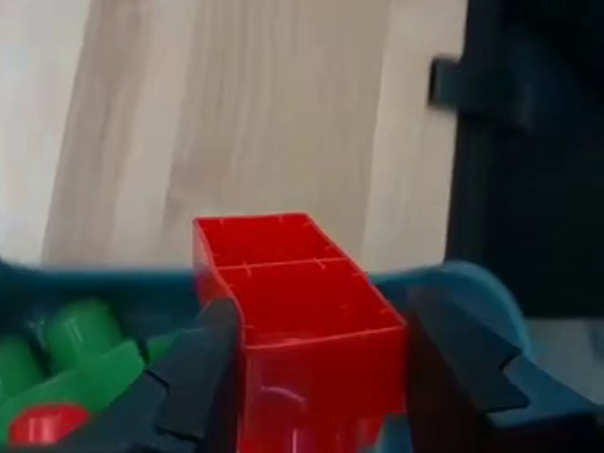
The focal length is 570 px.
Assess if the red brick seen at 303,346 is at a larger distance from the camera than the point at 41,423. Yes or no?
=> No.
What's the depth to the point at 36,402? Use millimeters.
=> Estimated at 177 millimeters.
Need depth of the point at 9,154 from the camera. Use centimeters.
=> Roughly 22 centimeters from the viewpoint.
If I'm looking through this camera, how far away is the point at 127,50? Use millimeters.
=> Close to 246 millimeters.
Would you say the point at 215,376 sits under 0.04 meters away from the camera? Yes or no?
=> No.
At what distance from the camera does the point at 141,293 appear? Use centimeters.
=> Depth: 21 centimeters.
